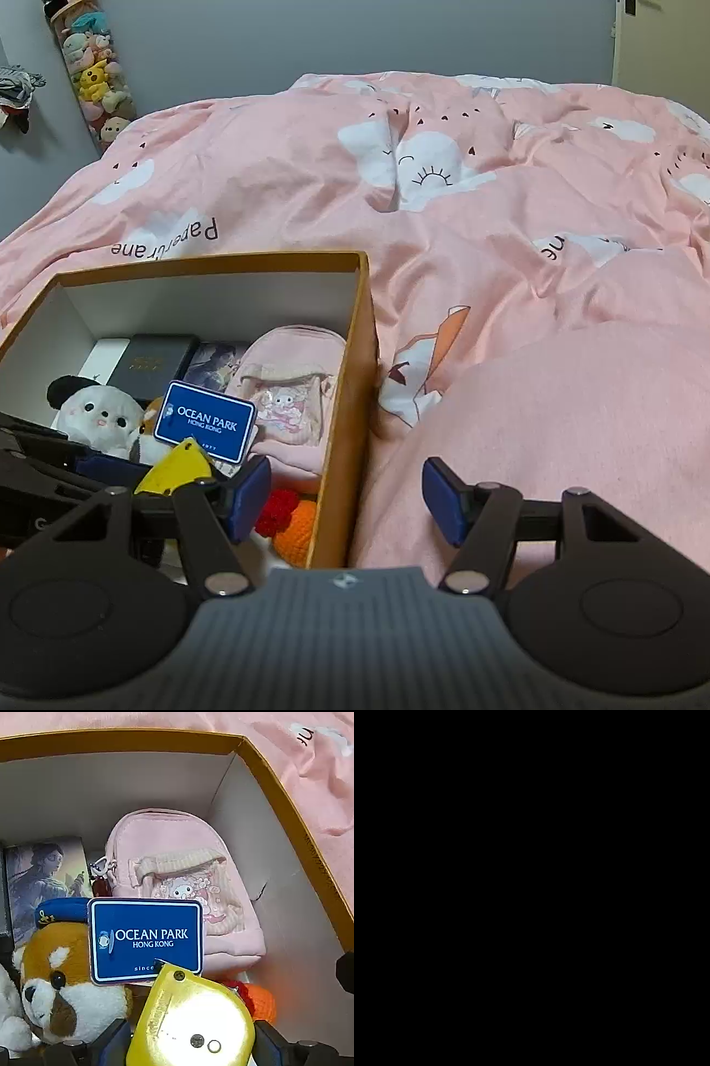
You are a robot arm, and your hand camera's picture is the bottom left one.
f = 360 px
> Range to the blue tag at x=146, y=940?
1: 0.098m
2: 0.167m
2
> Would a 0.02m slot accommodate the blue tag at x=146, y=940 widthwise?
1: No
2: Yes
1
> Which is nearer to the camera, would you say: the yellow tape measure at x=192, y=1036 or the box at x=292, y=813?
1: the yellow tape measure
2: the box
1
